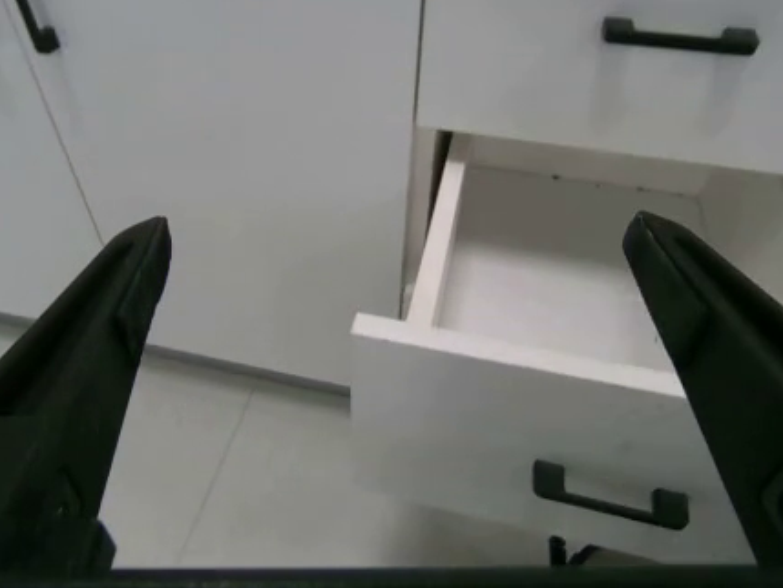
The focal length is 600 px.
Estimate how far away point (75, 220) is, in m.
0.734
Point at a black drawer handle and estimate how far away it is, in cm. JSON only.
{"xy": [736, 42], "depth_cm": 41.7}
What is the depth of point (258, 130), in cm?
58.1
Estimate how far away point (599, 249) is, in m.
0.675
